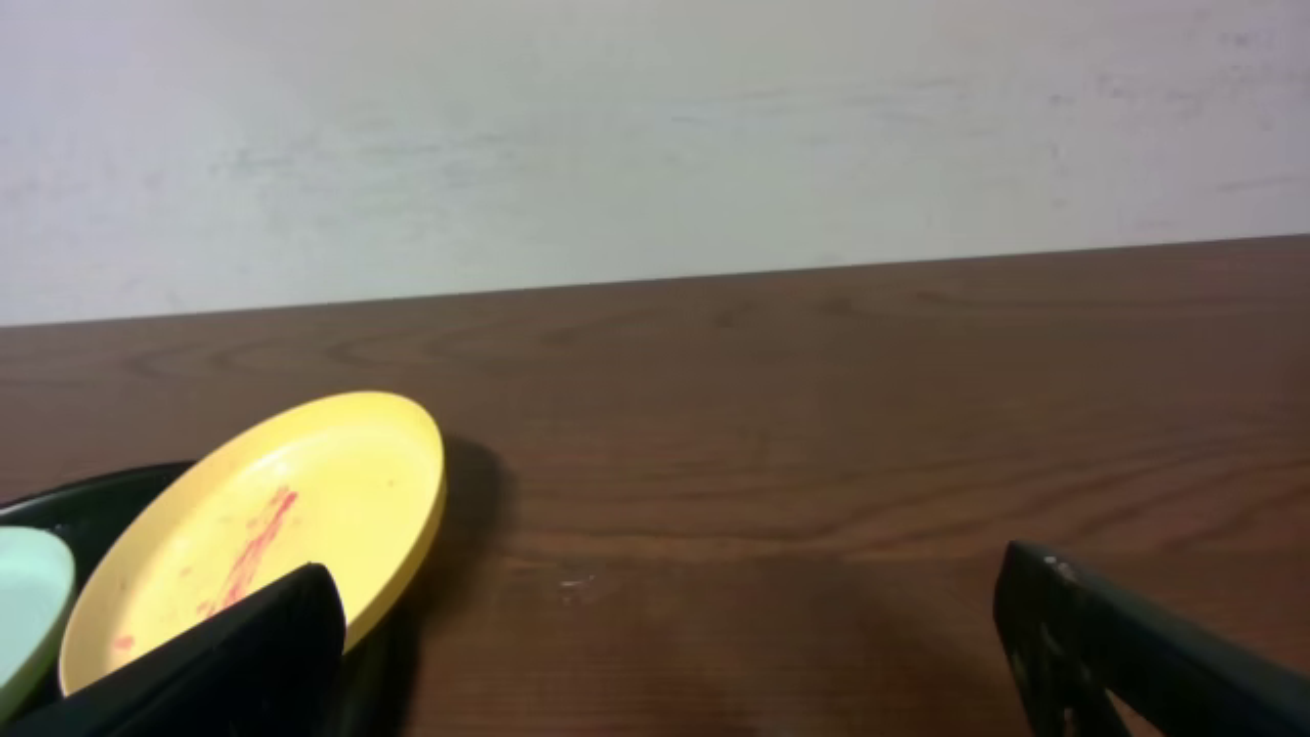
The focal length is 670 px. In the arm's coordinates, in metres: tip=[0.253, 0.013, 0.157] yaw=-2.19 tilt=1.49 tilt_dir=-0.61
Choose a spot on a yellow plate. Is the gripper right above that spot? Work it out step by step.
Yellow plate: at (267, 533)
Spot straight below the gripper: below the picture
Offset right in the picture ≈ -0.215 m
Offset up in the picture ≈ 0.190 m
Picture right, in the arm's axes = (cos(yaw), sin(yaw)) = (cos(-2.19), sin(-2.19)) = (-0.580, -0.814)
Picture up, in the arm's axes = (-sin(yaw), cos(yaw)) = (0.814, -0.580)
Move = offset right × picture right + offset up × picture up = -0.215 × (-0.580, -0.814) + 0.190 × (0.814, -0.580) = (0.279, 0.065) m
Target = tip + move = (0.253, 0.013) + (0.279, 0.065) = (0.532, 0.078) m
Distance to move = √(0.279² + 0.065²) = 0.286 m
Lined up (within 0.02 m)? 0.286 ≥ 0.02, so no
